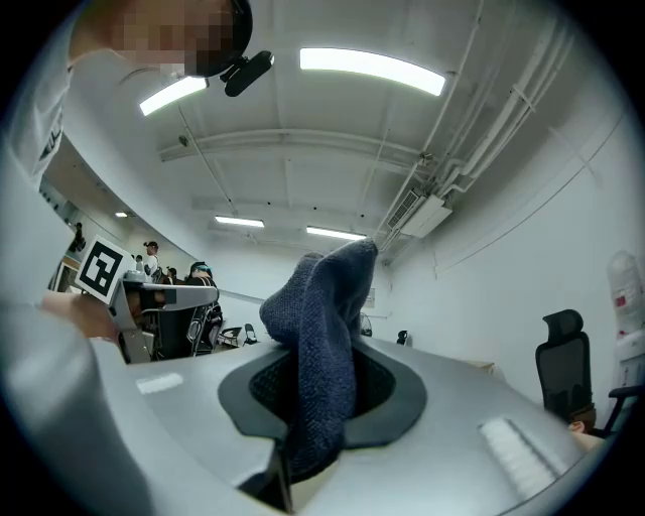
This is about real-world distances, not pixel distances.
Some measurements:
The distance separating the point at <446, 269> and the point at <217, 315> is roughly 3.19 m.
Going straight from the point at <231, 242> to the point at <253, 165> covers 2.89 m.
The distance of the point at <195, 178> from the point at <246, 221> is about 1.69 m.
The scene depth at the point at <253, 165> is 2.45 m.
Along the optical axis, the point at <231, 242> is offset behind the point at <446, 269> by 2.33 m.
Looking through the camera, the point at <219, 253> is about 4.30 m away.
